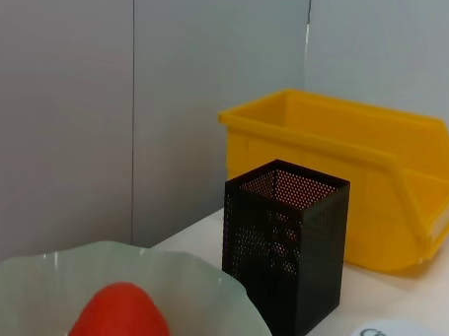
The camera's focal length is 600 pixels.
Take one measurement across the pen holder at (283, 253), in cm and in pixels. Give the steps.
Real size ≈ 9.6 cm
Edges: (223, 242), (343, 253)
Size in the image = sqrt((343 - 223)^2 + (253 - 242)^2) = 121 px
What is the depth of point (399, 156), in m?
0.63
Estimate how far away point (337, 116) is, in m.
0.66
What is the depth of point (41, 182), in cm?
50.4
